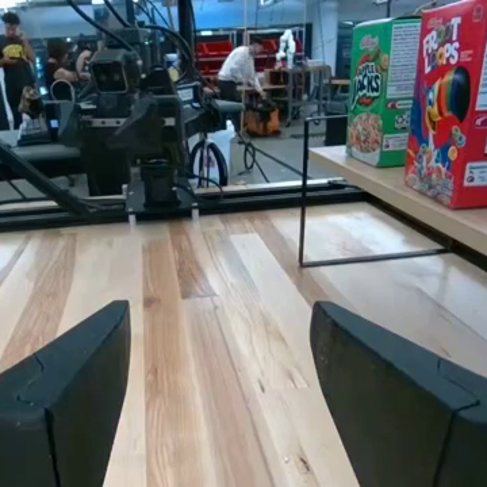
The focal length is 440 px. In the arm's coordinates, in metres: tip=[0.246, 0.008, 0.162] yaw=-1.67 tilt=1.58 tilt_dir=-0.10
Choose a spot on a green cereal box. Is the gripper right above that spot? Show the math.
Green cereal box: pixel (386, 38)
Where the gripper would land: below the image
Gap right in the image: about 0.162 m
Gap up in the image: about 0.303 m
Image right, in the arm's axes = (cos(yaw), sin(yaw)) = (cos(-1.67), sin(-1.67)) = (-0.099, -0.995)
Image up, in the arm's axes = (-sin(yaw), cos(yaw)) = (0.995, -0.099)
Move = gap right * image right + gap up * image up = 0.162 * (-0.099, -0.995) + 0.303 * (0.995, -0.099) = (0.285, -0.191) m
Target = tip + move = (0.246, 0.008) + (0.285, -0.191) = (0.531, -0.183) m
Length of the move = sqrt(0.285^2 + (-0.191)^2) = 0.343 m
Lined up (within 0.02 m)? 0.343 >= 0.02, so no
